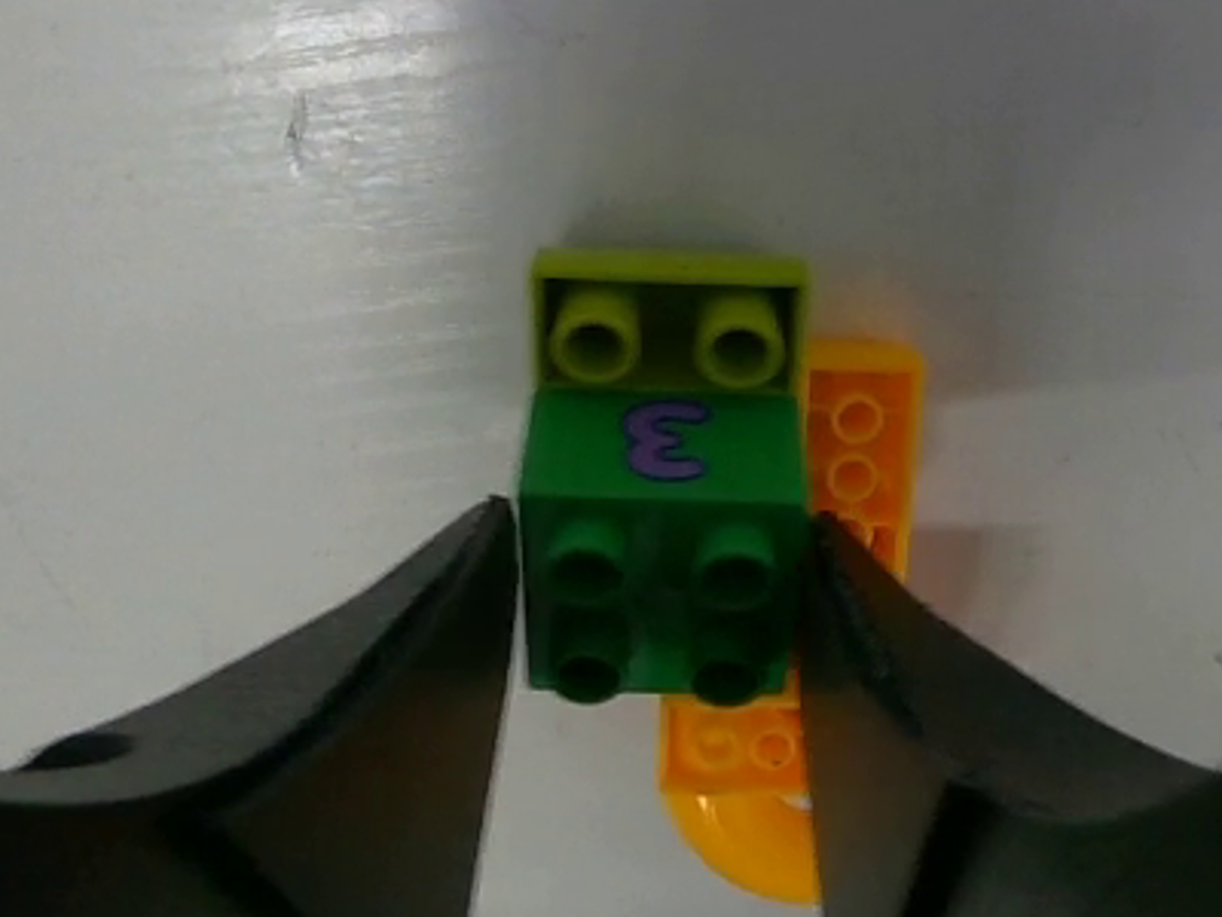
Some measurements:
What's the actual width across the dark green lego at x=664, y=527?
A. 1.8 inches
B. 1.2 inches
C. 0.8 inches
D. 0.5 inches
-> B.
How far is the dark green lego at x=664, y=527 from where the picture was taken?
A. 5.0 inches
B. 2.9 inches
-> A.
